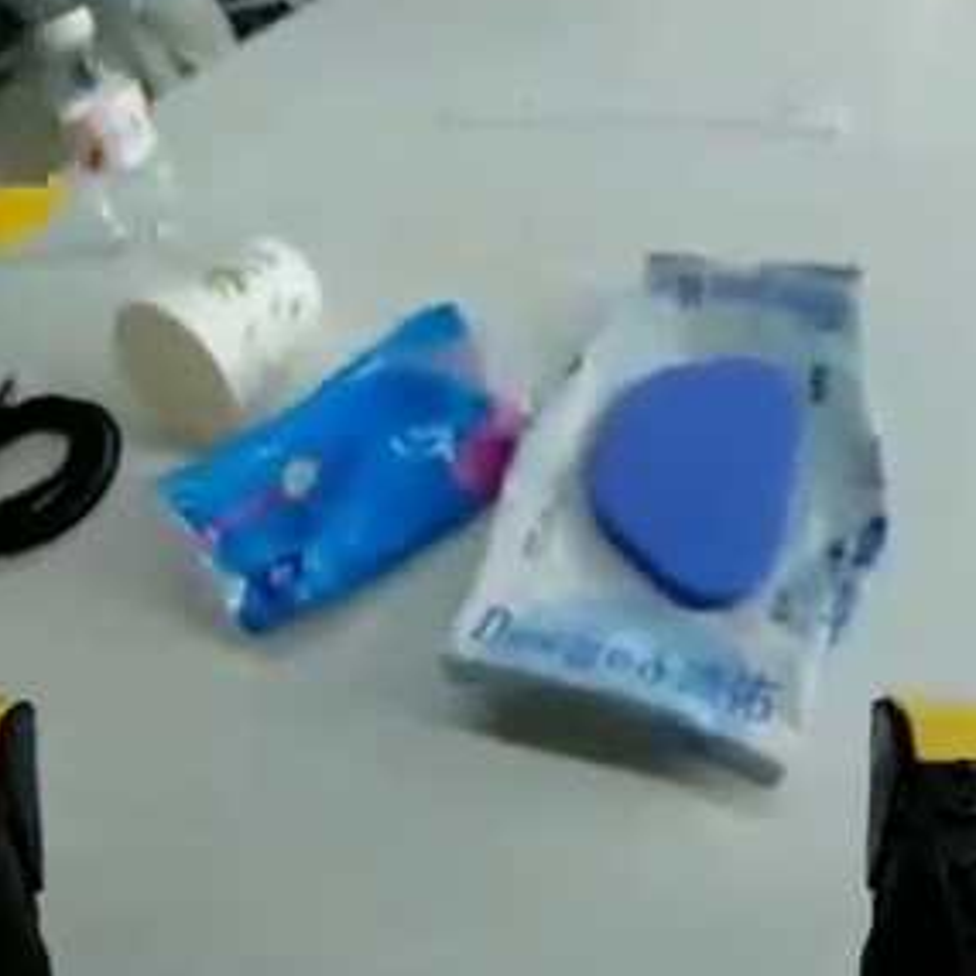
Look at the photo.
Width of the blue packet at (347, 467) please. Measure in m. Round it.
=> 0.07 meters
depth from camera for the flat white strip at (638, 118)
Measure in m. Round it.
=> The flat white strip at (638, 118) sits about 0.48 meters away.
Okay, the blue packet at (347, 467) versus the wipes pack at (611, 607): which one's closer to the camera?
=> That would be the wipes pack.
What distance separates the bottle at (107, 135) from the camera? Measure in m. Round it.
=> The depth is 0.42 meters.
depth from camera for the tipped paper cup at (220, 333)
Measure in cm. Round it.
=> About 28 centimeters.
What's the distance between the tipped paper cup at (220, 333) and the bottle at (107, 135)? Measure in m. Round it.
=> 0.24 meters
